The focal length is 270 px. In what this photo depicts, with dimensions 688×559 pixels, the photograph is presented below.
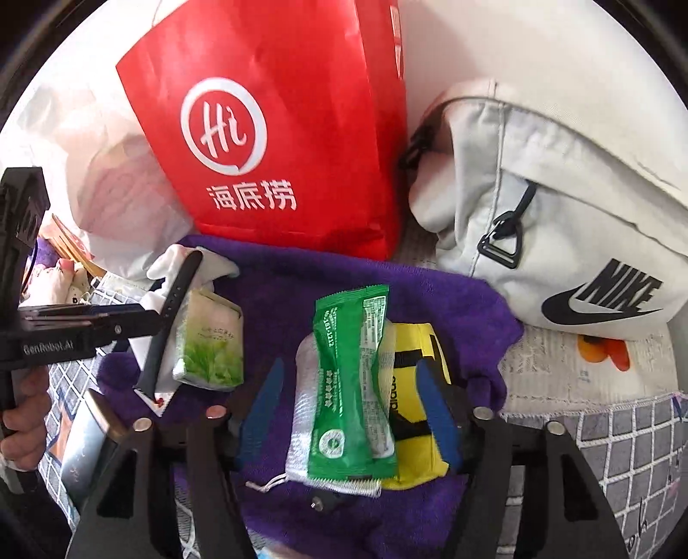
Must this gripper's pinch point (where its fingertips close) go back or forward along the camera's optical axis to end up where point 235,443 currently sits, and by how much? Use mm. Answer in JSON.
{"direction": "back", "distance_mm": 65}

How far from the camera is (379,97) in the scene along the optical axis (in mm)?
129

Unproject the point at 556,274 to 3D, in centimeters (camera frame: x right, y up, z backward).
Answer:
(14.4, 1.3, -14.3)

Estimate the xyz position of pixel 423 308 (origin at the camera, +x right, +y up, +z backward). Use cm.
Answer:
(5.7, -1.2, -19.8)

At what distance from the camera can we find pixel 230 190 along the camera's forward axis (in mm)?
201

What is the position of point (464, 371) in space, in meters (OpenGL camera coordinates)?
(0.074, -0.051, -0.154)

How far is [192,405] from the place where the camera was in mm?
180

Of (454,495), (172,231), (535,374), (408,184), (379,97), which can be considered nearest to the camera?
(454,495)

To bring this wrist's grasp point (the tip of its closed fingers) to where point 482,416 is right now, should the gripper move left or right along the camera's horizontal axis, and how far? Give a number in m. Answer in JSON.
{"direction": "right", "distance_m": 0.041}

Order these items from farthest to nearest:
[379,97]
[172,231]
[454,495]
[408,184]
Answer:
1. [172,231]
2. [408,184]
3. [379,97]
4. [454,495]

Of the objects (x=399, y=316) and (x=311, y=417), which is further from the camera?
(x=399, y=316)

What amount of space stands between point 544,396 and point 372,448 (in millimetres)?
148

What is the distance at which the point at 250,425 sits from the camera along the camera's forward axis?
0.240 feet

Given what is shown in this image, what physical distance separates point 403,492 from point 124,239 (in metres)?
0.37

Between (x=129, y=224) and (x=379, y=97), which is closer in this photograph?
(x=379, y=97)

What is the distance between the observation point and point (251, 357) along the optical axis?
0.21 meters

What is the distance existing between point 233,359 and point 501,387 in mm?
195

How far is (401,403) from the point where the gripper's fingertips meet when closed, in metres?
0.04

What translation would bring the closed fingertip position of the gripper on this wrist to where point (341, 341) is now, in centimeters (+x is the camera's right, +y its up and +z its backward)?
(-0.6, 0.7, -2.7)

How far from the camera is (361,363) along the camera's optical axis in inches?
5.56

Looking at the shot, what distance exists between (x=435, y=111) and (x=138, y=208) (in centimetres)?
31.8

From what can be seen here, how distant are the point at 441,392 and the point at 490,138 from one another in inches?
5.86

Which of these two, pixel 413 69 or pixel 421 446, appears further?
pixel 413 69

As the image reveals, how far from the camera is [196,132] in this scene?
155 millimetres

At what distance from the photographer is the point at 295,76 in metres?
0.11

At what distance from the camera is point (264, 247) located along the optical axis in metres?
0.24

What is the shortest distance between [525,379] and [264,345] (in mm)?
217
